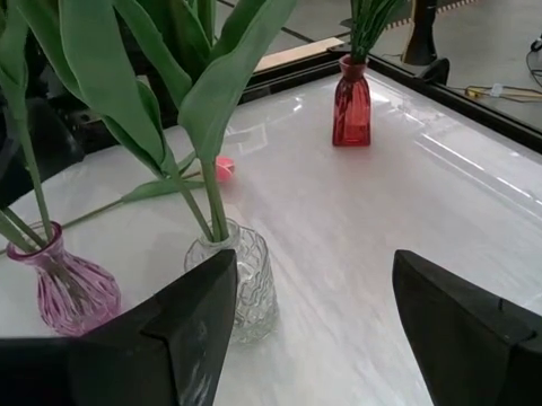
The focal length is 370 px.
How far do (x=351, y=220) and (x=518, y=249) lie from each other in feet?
0.543

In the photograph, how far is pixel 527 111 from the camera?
2.063 metres

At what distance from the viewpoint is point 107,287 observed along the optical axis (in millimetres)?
316

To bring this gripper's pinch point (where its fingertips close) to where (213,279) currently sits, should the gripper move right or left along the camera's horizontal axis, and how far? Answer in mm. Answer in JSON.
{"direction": "left", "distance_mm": 27}

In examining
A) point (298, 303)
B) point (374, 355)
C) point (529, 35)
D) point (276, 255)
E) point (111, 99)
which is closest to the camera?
point (111, 99)

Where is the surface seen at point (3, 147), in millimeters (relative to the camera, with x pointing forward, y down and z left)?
(258, -39, 186)

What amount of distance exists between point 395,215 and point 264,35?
0.315 meters

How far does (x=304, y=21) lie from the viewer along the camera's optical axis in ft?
12.088

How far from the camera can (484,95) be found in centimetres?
224.3

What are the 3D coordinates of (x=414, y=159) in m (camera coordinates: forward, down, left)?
(0.468, -0.056, -0.187)

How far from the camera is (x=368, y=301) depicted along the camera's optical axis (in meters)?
0.328

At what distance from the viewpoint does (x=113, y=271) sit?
388 mm

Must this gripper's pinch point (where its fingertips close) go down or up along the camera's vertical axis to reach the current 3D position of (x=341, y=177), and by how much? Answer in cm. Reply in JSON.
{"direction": "up", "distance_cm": 5.1}

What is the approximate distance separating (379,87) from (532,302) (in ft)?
1.402

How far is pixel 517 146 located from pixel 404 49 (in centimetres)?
268.9

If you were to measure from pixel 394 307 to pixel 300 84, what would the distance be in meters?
0.464

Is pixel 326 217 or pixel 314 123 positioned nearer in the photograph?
pixel 326 217

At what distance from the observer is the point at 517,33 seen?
2.881m

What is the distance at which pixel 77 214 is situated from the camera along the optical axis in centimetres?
46.3

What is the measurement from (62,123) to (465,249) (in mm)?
376

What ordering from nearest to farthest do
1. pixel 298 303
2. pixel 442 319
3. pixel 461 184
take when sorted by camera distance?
1. pixel 442 319
2. pixel 298 303
3. pixel 461 184

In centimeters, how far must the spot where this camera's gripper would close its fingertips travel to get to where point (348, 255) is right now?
26.9

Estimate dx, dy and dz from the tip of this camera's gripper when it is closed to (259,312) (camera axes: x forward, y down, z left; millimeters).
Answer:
(180, 68, 23)

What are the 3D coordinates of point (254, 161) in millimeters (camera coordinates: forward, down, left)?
(503, -57, 22)

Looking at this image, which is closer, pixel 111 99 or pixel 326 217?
pixel 111 99

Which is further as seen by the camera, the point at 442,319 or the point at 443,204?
the point at 443,204

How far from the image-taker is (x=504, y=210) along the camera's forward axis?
1.270ft
